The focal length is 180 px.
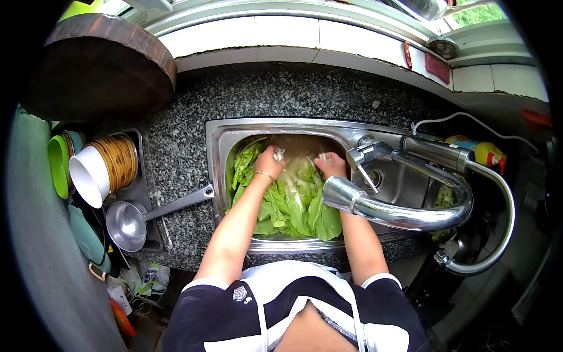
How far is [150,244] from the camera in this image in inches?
17.49

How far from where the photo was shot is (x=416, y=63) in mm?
216

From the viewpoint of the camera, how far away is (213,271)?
0.28 metres

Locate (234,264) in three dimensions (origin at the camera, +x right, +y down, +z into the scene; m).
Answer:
(-0.101, 0.163, 0.328)

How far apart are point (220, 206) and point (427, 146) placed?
0.54 metres

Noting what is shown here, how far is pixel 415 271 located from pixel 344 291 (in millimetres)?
905

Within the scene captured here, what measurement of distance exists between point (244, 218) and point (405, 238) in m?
0.55

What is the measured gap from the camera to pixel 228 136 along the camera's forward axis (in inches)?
16.17

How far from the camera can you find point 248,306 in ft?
0.66

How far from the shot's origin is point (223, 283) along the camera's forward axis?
9.84 inches

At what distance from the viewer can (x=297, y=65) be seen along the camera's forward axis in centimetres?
29.8

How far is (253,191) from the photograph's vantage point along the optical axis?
414mm

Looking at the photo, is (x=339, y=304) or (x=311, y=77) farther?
(x=311, y=77)

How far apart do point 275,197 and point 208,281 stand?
316 millimetres

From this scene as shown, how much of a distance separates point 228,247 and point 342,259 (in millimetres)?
372

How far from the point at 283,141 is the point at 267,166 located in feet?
0.33

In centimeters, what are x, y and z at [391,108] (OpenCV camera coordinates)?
(28.1, -19.6, 38.4)

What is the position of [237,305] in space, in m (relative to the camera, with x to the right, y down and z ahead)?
(-0.065, 0.168, 0.201)

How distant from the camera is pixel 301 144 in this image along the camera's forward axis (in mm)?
525
